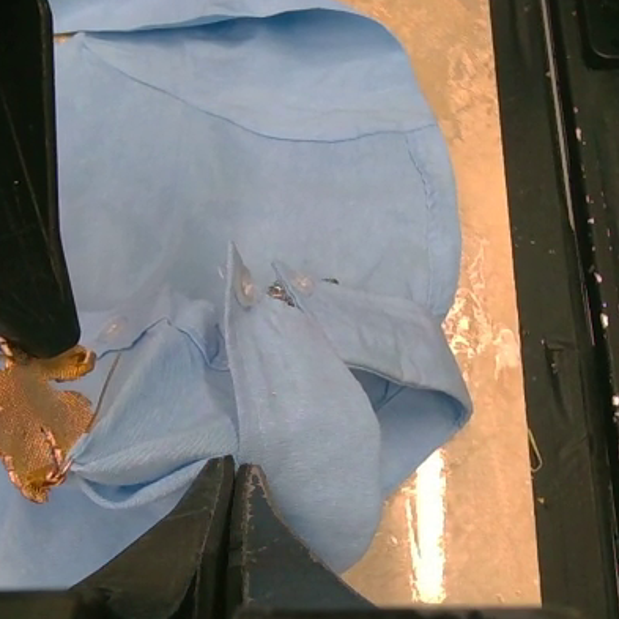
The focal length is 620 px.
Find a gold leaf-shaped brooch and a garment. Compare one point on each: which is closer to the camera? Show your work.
Gold leaf-shaped brooch: pixel (37, 421), depth ≈ 14.1 cm
Garment: pixel (251, 148), depth ≈ 34.0 cm
Comparison: 14.1 < 34.0
Closer to the camera: gold leaf-shaped brooch
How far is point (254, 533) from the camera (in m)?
0.097
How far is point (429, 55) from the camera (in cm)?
36.5
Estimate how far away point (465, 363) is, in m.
0.304
